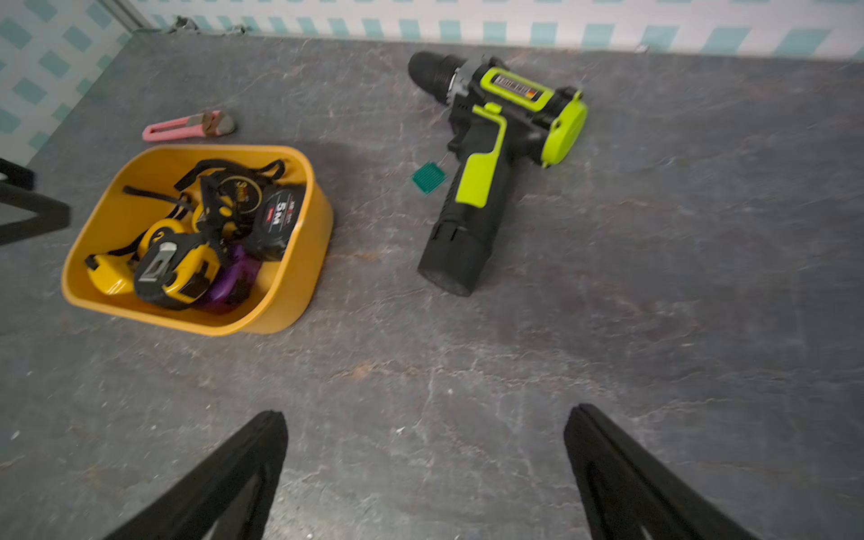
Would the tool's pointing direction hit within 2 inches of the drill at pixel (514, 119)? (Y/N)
N

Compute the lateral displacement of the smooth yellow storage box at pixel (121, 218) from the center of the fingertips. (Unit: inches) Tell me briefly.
13.2 inches left or so.

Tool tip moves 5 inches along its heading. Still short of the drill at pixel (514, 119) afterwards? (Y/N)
Y

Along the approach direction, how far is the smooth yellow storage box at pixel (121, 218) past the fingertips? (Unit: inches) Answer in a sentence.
It's 9.8 inches.

